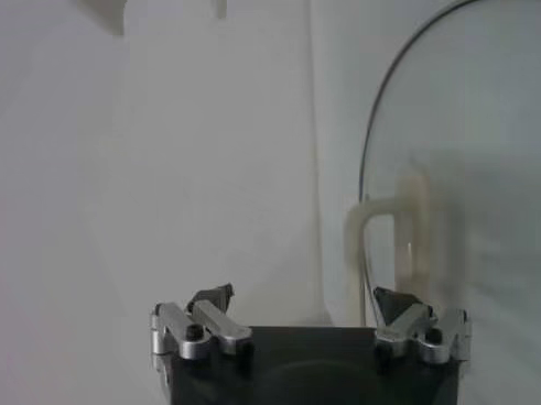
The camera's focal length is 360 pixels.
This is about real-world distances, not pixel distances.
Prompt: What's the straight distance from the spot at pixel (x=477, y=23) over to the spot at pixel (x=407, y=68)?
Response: 6.8 centimeters.

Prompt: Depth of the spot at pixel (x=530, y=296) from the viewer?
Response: 15.3 centimeters.

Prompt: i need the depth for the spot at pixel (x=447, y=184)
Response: 20.0 centimeters.

